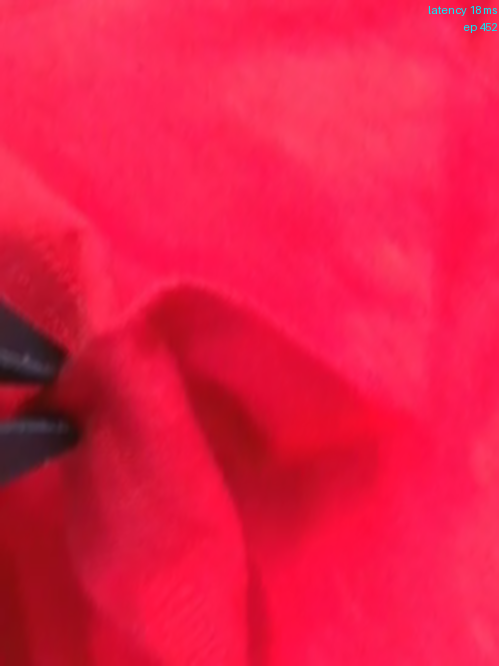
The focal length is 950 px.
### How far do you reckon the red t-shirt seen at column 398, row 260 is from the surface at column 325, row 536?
~5.5 centimetres

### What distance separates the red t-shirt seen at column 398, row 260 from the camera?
~18.7 centimetres

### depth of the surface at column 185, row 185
~19.7 centimetres

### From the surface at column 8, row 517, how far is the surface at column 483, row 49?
~13.7 centimetres

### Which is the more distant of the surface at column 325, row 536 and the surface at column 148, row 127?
the surface at column 148, row 127

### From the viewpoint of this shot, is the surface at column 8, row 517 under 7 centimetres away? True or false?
false

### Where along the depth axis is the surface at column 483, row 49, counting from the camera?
~20.9 centimetres

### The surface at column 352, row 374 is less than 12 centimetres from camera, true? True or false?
false

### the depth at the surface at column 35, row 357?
~12.6 centimetres

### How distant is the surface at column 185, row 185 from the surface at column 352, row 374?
~5.2 centimetres

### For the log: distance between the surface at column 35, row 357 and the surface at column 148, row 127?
~8.9 centimetres

